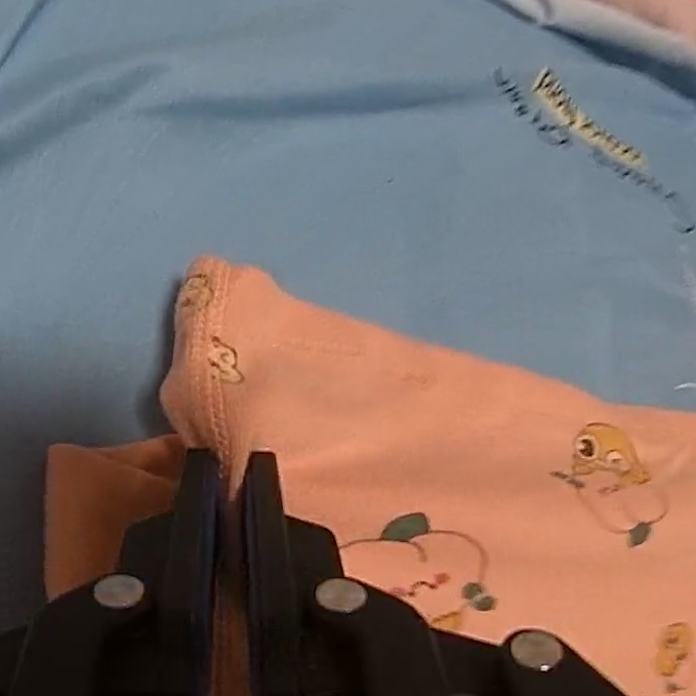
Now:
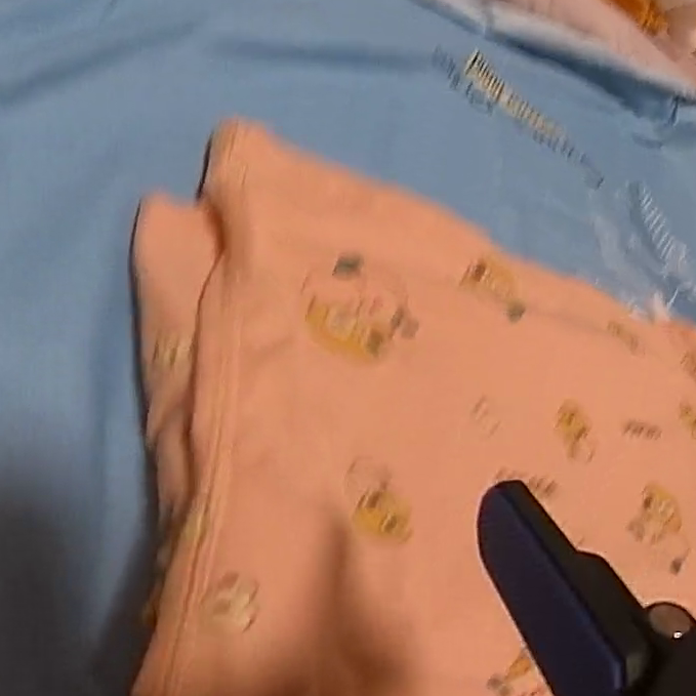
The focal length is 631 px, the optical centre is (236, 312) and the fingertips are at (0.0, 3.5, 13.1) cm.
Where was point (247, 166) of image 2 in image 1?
[235, 348]
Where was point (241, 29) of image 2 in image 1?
[211, 78]
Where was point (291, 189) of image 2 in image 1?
[307, 371]
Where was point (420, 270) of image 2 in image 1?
[507, 472]
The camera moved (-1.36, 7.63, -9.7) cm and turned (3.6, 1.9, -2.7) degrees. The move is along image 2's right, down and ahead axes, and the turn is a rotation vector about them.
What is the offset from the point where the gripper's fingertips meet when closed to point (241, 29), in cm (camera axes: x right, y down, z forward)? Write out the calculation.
In image 1: (211, 78)
Lens distortion: too large to triangulate
Depth by eye ≈ 28.8 cm
Right of the camera ≈ 0.2 cm
Down from the camera ≈ -13.9 cm
Offset = (right, down, depth) - fingertips = (0.2, -13.9, 28.8) - (0.0, 3.5, 13.1) = (0.2, -17.4, 15.7) cm
Is that point where the fingertips would close? no
